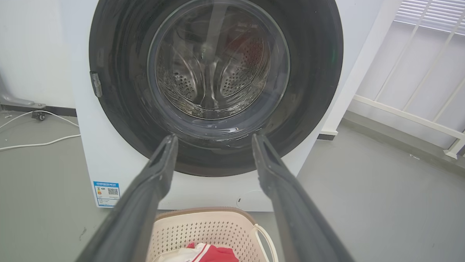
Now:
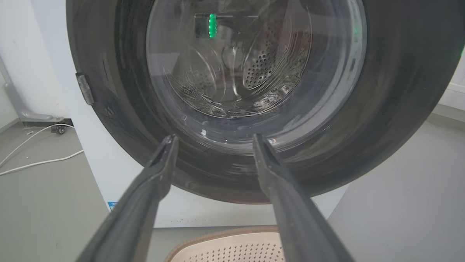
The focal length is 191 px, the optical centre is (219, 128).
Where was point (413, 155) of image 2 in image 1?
[358, 166]
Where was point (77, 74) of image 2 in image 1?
[91, 72]
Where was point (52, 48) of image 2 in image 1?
[73, 50]
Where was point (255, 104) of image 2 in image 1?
[228, 108]
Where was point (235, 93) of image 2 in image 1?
[213, 98]
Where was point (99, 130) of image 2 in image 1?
[98, 118]
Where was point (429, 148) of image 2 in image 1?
[372, 161]
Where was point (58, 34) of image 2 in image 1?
[80, 40]
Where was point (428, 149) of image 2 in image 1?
[371, 162]
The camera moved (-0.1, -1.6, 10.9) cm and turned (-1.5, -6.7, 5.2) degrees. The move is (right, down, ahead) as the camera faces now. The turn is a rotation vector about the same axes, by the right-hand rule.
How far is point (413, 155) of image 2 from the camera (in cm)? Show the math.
In image 1: (358, 166)
Lens distortion: too large to triangulate
Depth ≈ 90.2 cm
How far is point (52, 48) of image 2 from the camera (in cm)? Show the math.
In image 1: (73, 50)
Lens distortion: too large to triangulate
Depth ≈ 27.4 cm
